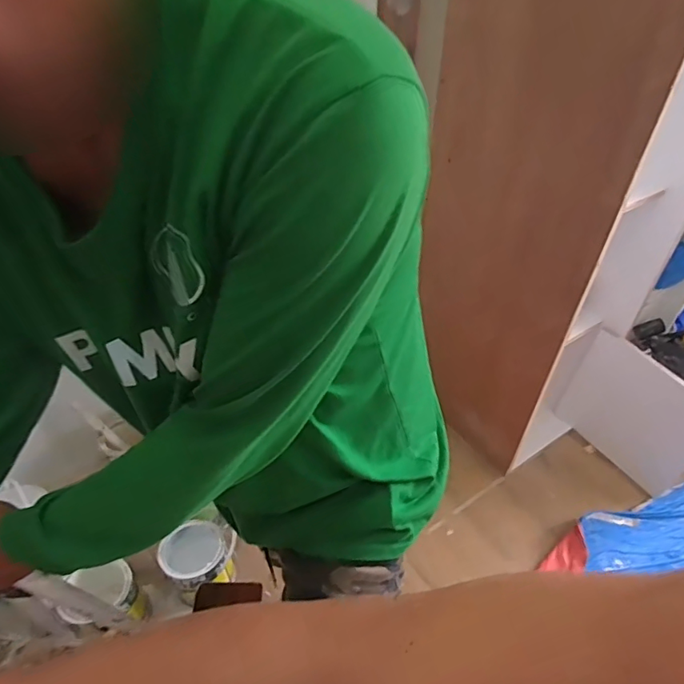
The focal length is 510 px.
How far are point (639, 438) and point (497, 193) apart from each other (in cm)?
98.8

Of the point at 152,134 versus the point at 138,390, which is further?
the point at 138,390

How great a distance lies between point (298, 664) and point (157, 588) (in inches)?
53.77

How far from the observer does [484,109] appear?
125.2 centimetres

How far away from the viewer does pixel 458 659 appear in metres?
0.20

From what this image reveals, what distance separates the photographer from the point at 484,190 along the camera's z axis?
130.7 cm

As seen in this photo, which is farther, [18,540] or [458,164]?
[458,164]

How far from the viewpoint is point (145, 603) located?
4.495ft

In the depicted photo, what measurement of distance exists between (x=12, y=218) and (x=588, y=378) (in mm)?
1720

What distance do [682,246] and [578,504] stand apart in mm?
931

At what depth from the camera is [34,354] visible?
54.1 cm

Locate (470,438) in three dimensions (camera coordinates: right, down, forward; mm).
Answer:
(458, 349, 1747)

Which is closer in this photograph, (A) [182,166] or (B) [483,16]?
(A) [182,166]

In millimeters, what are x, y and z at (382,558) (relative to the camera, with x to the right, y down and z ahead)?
(50, 266, 596)

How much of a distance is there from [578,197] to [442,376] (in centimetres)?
78.5

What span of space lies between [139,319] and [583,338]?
5.134 ft

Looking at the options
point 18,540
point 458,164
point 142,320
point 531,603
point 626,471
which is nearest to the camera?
point 531,603

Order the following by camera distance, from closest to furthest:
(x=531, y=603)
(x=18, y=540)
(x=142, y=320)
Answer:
1. (x=531, y=603)
2. (x=142, y=320)
3. (x=18, y=540)

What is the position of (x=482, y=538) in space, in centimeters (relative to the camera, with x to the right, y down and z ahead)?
(44.0, 61.4, 149.5)

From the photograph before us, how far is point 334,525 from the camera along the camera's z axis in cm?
60.4

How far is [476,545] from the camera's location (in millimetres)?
1482

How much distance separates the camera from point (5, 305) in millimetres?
490

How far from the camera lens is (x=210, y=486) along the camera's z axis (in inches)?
17.83
